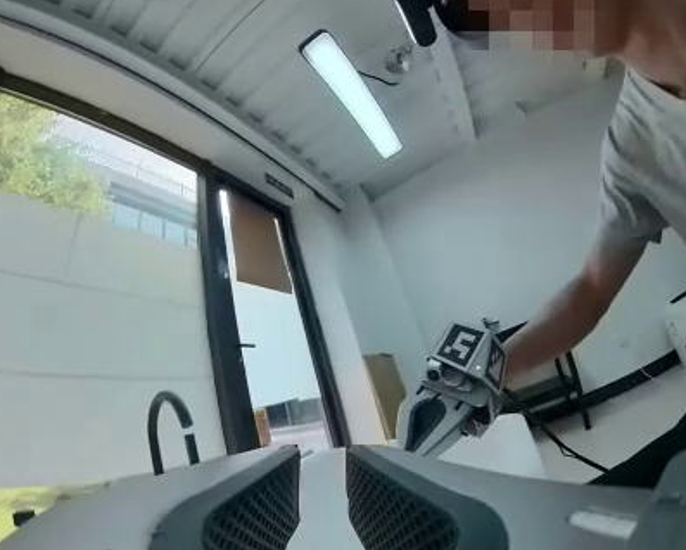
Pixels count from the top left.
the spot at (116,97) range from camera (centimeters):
106.7
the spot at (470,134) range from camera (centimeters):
231.5
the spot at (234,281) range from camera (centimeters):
144.6
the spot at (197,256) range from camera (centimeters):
132.0
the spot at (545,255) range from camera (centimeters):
193.0
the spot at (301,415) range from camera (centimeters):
140.8
